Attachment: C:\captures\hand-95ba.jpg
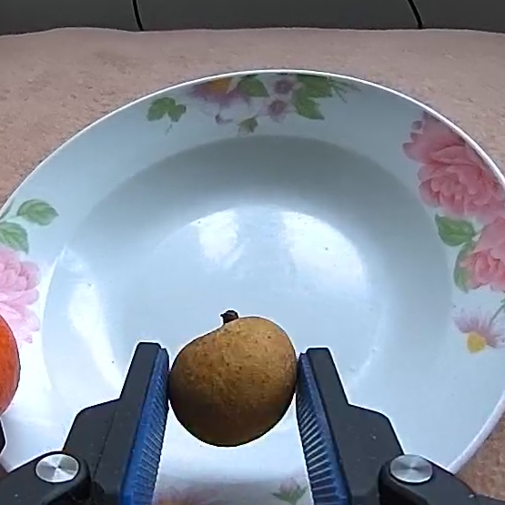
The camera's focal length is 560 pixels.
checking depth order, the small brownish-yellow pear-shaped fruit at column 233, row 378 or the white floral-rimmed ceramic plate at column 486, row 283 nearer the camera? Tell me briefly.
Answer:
The small brownish-yellow pear-shaped fruit is closest.
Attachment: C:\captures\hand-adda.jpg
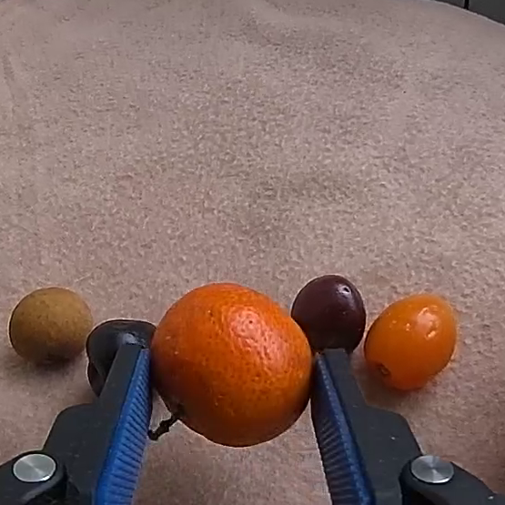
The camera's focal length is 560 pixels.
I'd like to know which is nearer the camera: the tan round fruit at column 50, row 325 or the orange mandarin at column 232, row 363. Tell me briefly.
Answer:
The orange mandarin sits closer.
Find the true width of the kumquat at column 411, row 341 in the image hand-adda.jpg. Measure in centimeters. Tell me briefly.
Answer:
3.0 cm wide.
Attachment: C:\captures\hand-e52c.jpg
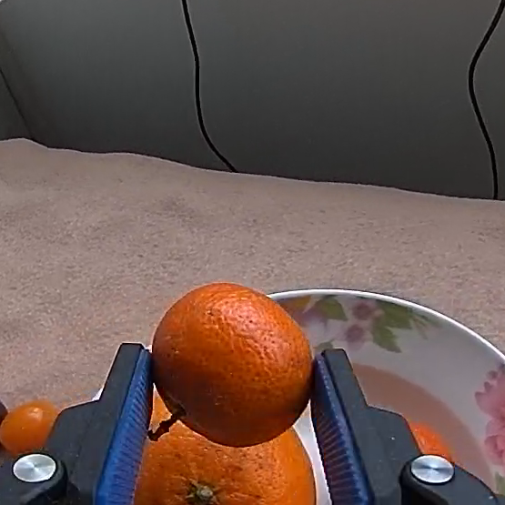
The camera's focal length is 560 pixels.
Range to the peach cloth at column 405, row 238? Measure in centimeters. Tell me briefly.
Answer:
It's about 26.6 cm away.
